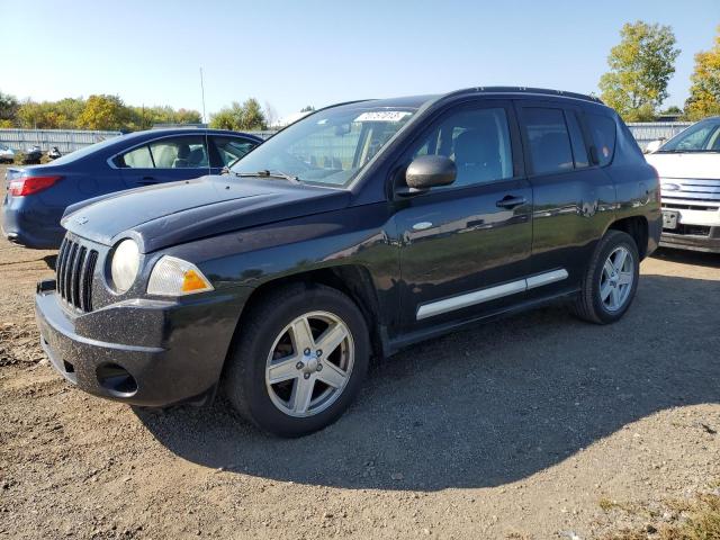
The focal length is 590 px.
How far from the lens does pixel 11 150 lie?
39.0 m

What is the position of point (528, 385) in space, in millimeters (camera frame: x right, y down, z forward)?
(1104, 757, 3867)

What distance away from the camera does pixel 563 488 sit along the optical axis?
2775mm

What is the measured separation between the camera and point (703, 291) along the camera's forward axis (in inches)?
238

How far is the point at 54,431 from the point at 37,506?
0.69 metres

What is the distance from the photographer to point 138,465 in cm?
297

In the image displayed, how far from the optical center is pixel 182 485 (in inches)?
111

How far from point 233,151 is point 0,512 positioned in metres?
5.49

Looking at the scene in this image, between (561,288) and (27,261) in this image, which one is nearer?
(561,288)

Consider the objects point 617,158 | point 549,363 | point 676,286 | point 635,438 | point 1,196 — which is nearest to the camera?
point 635,438

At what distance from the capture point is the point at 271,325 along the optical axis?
2.94 metres

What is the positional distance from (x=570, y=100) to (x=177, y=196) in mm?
3243

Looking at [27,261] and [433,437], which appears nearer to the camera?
[433,437]

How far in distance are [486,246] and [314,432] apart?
163 cm

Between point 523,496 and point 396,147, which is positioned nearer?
point 523,496

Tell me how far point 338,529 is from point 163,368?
1062mm

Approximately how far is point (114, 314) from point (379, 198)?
5.08ft

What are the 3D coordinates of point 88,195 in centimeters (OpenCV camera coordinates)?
(-299, -82, 649)

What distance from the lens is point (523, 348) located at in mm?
4523

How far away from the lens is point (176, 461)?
9.87ft

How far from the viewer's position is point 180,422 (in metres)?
3.39

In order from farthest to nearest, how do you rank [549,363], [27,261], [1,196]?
[1,196] → [27,261] → [549,363]

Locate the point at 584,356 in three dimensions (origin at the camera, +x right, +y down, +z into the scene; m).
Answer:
(1.66, 0.64, 4.37)
